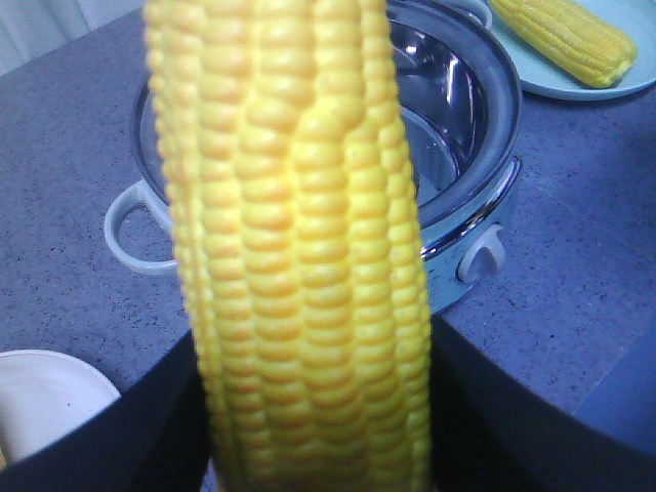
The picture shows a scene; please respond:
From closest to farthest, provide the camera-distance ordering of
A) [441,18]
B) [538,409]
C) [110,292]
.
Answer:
[538,409] → [441,18] → [110,292]

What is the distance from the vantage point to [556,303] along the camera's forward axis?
0.35 meters

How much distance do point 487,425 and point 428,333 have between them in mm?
24

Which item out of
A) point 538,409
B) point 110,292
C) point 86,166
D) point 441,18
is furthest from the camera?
point 86,166

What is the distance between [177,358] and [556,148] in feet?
1.36

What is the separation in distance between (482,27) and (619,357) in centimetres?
23.0

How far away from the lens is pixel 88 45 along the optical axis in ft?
1.91

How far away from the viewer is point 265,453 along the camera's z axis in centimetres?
8.8

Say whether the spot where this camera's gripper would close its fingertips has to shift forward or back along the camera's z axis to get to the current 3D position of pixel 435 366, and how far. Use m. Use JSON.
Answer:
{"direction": "back", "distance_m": 0.025}

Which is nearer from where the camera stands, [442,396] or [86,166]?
[442,396]

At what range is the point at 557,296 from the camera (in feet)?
1.15

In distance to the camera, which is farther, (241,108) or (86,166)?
(86,166)

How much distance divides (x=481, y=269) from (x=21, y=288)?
35.3 centimetres

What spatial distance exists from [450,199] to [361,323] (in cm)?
17.7

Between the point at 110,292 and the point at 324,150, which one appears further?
the point at 110,292

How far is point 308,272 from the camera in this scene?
81mm

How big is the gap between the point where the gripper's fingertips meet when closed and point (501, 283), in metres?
0.28

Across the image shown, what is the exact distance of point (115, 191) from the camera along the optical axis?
460 mm

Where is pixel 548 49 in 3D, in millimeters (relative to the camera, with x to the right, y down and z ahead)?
(221, -165, 477)

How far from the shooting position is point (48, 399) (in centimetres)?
34.0

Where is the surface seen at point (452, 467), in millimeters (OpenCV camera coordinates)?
(21, 37, 78)

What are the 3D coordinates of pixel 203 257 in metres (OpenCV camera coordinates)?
(-0.019, 0.006, 0.085)

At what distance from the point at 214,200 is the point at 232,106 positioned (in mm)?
15

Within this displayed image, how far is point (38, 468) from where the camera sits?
0.216ft

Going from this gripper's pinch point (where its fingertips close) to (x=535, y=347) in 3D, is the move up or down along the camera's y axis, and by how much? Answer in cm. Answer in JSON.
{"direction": "down", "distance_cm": 5.1}

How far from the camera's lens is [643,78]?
45.0 centimetres

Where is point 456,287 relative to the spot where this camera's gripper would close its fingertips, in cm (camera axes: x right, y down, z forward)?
(8.6, 0.8, 18.4)
